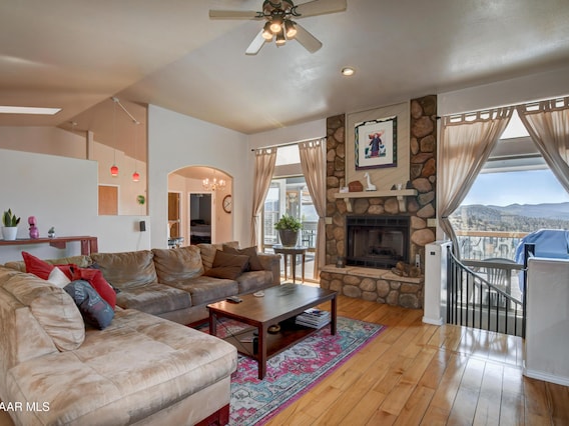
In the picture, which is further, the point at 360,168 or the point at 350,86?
the point at 360,168

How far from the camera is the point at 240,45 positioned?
3.37m

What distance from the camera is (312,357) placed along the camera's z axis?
287 centimetres

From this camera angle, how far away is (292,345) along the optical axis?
2815 mm

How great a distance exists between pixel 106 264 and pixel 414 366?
3273 millimetres

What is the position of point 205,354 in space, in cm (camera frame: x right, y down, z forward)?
(-47, 85, 183)

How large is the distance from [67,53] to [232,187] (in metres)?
3.87

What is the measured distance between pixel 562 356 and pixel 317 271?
375 centimetres

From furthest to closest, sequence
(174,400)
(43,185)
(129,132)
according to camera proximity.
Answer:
(129,132), (43,185), (174,400)

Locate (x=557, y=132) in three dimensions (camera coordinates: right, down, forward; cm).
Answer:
(329, -98, 387)

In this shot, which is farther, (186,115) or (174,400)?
(186,115)

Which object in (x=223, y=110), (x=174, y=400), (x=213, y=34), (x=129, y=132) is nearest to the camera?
(x=174, y=400)

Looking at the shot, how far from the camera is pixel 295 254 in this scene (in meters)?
5.60

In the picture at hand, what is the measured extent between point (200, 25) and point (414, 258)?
4212 millimetres

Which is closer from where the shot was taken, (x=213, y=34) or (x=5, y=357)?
(x=5, y=357)

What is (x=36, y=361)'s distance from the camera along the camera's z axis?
1.65 meters

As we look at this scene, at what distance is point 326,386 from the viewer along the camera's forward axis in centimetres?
241

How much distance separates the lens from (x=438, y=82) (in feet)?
13.9

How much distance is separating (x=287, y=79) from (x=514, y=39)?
97.6 inches

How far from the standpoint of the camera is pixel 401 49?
11.2 ft

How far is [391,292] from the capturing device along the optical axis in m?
4.58

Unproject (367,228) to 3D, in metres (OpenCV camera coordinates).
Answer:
(1.41, 0.27, 5.38)

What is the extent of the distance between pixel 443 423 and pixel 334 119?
15.6 ft
